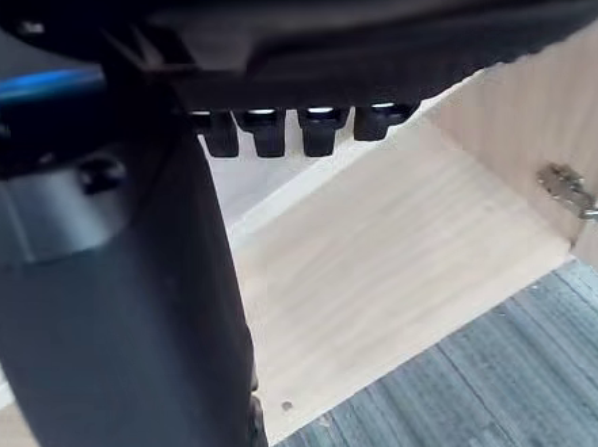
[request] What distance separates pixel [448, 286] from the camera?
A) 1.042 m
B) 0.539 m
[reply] B) 0.539 m
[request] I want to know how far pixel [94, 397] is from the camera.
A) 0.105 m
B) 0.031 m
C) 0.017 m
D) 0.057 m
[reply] D) 0.057 m
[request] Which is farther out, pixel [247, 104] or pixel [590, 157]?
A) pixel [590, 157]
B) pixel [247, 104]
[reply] A) pixel [590, 157]
